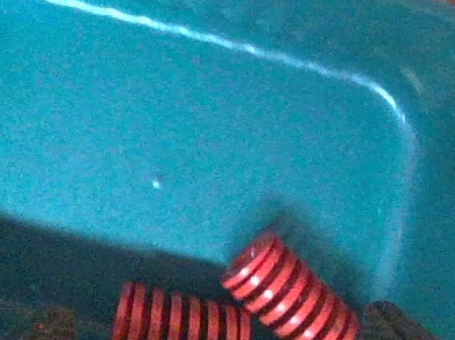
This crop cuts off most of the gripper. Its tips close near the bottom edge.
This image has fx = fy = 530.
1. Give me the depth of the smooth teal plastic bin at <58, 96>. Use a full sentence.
The distance from the camera to the smooth teal plastic bin at <58, 96> comes out to 224 millimeters.
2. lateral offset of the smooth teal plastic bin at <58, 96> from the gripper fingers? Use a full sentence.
For the fingers to line up with the smooth teal plastic bin at <58, 96>, the hand should shift 70 millimeters to the left.
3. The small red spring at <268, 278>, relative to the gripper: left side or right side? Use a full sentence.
Relative to my fingers, the small red spring at <268, 278> is on my right.
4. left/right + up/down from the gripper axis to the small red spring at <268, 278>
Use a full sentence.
Aligning the claw with the small red spring at <268, 278> in the gripper's frame takes 18 millimeters to the right and 63 millimeters down.
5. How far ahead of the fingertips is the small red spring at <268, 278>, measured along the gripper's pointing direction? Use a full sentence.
Along where the gripper points, the separation between its tips and the small red spring at <268, 278> is 87 millimeters.
